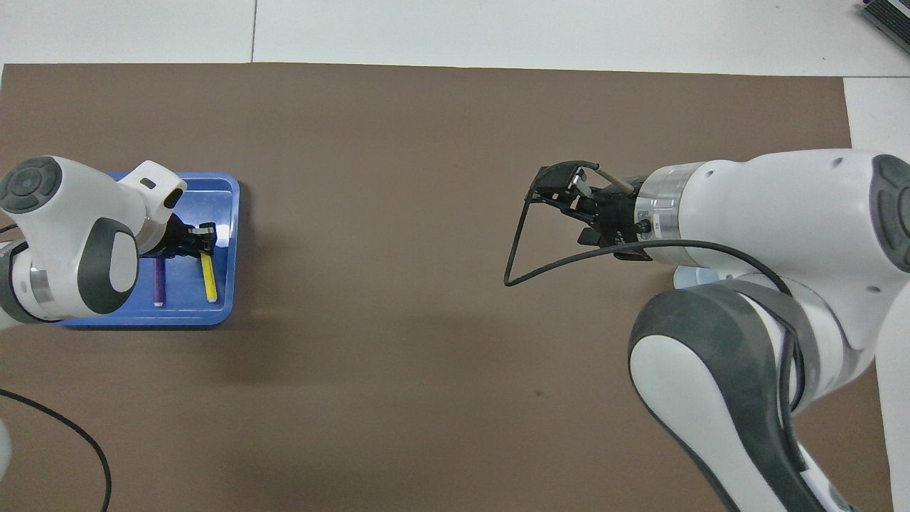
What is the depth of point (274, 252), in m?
0.88
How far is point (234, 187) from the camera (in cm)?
87.2
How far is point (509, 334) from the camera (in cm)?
86.1
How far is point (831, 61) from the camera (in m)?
0.94
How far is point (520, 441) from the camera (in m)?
0.84
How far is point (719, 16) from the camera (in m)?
0.96
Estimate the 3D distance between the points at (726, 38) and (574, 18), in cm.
29.8
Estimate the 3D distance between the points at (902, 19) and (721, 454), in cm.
107.4
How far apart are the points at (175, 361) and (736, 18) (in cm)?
123.3
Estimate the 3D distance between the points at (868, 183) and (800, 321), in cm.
8.8
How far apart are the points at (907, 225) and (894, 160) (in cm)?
4.1
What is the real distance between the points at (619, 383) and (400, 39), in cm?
75.7
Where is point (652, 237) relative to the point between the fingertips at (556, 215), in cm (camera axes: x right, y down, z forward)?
4.3, 3.4, -18.6
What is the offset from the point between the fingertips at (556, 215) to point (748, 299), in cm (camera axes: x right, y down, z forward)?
6.4, 7.7, -28.4
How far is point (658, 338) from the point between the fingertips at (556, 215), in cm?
30.2
